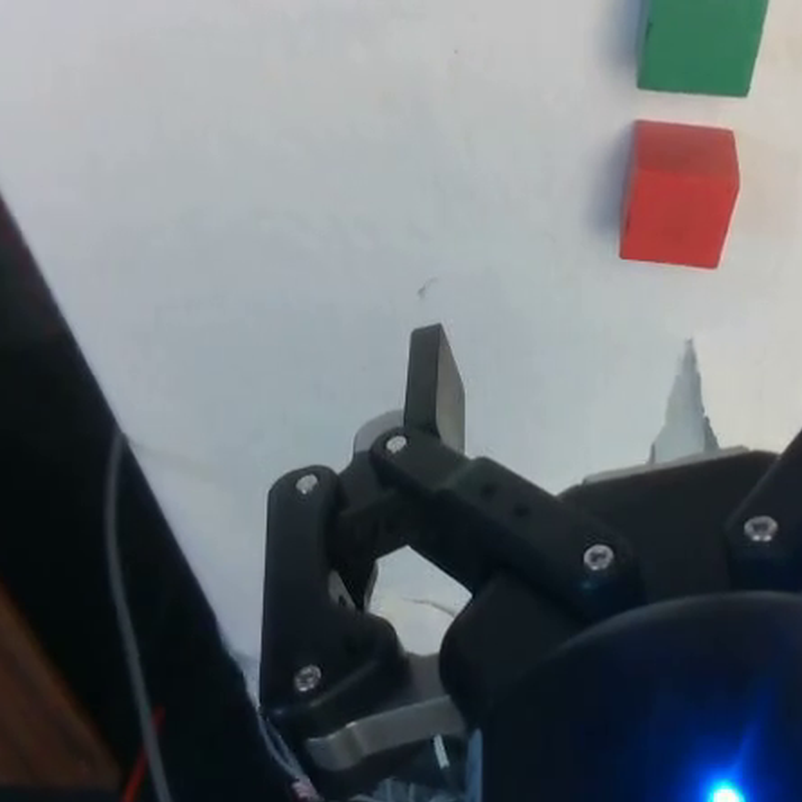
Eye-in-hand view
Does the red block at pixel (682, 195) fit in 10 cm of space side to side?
yes

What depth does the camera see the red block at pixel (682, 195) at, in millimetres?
508 mm

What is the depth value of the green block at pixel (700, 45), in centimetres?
45.9 cm

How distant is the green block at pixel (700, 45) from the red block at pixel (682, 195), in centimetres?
7.0 cm

